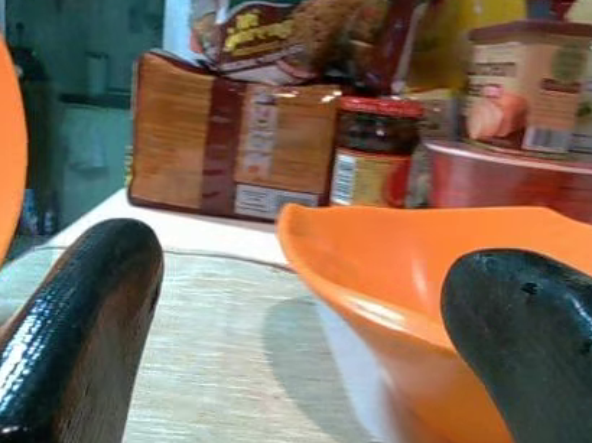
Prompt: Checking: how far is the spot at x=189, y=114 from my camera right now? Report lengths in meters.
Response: I'd estimate 0.462 meters.

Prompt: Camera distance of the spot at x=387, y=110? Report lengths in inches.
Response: Close to 16.1 inches.

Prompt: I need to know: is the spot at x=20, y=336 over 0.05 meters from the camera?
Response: Yep

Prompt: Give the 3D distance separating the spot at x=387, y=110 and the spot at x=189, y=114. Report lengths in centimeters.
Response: Somewhere around 15.7 centimeters.

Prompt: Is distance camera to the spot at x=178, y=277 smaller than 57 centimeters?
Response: Yep

